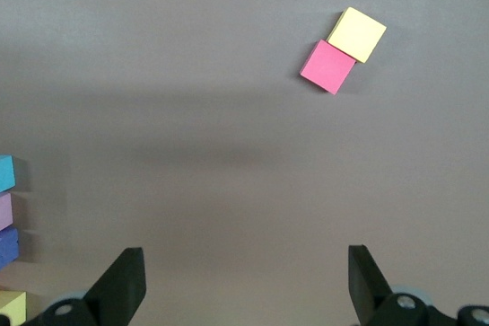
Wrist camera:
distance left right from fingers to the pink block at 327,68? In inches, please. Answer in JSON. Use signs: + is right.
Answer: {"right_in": 3.8}
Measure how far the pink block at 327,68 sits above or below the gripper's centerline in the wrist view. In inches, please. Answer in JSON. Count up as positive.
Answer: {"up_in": 4.0}
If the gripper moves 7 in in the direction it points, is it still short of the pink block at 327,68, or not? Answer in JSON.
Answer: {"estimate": true}
